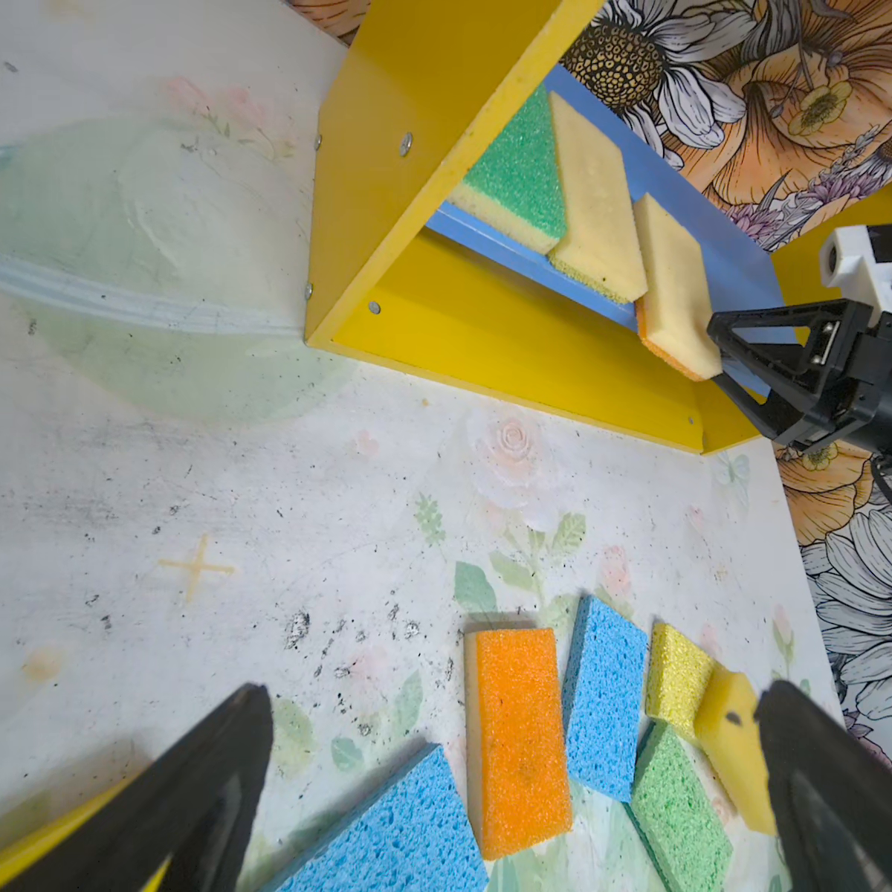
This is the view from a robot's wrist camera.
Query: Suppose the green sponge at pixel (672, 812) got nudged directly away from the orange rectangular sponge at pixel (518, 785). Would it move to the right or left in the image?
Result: right
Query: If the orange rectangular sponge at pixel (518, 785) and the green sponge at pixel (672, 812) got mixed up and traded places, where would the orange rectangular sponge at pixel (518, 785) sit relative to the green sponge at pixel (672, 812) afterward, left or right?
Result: right
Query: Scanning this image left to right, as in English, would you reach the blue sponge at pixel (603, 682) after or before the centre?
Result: after
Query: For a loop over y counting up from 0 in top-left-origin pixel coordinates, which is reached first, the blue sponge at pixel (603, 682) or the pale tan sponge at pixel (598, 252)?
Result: the pale tan sponge
